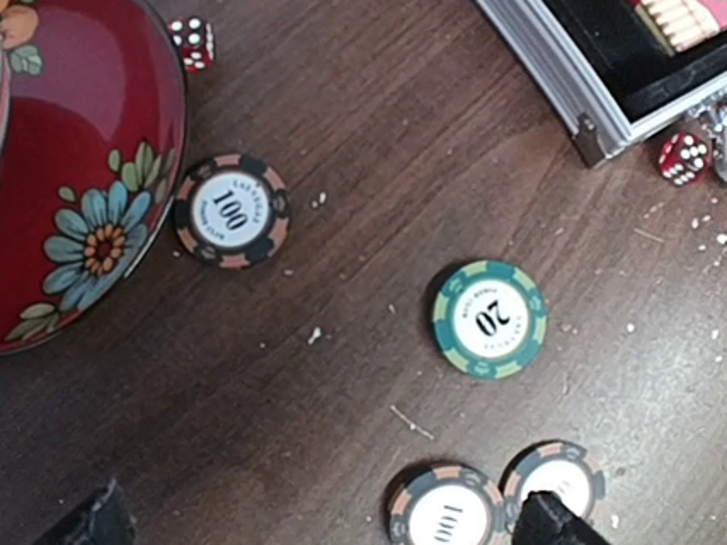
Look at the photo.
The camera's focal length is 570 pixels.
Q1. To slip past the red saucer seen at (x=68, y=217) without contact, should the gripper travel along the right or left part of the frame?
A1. right

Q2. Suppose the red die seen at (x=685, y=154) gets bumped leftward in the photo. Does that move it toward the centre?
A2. yes

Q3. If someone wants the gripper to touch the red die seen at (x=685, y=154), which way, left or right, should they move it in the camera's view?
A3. right

